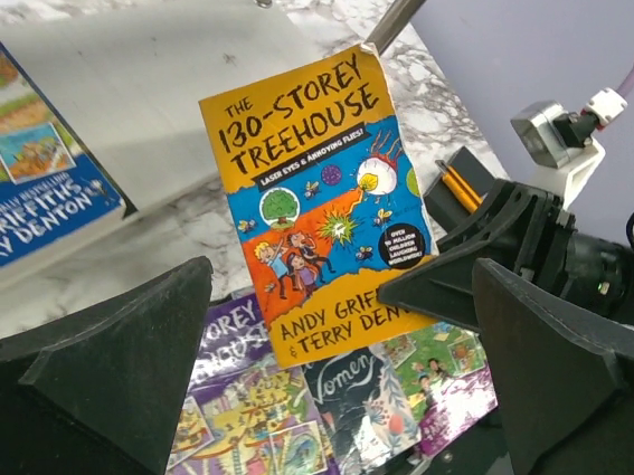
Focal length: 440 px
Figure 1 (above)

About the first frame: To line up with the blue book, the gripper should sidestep left.
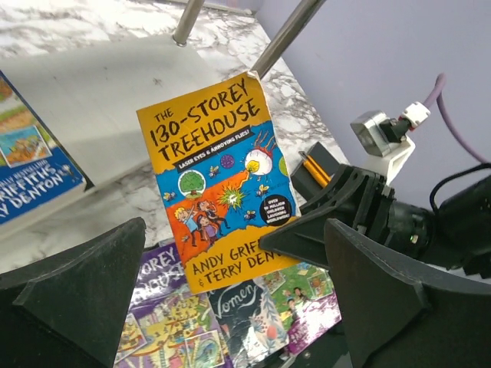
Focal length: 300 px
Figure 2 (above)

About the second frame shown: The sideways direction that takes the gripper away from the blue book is right.
